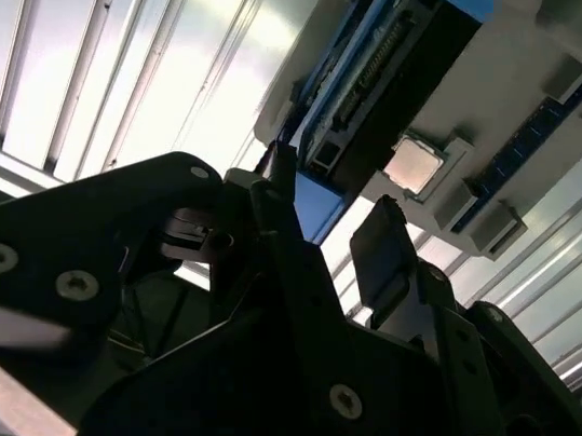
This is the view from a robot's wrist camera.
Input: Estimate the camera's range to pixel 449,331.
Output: approximately 9.0 cm
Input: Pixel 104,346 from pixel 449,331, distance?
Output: approximately 6.7 cm
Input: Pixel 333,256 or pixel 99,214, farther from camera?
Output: pixel 333,256
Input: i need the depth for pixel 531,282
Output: approximately 35.9 cm
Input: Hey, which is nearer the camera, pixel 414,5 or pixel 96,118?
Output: pixel 414,5
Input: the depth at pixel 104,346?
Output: approximately 6.8 cm
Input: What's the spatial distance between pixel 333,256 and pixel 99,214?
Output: approximately 28.9 cm
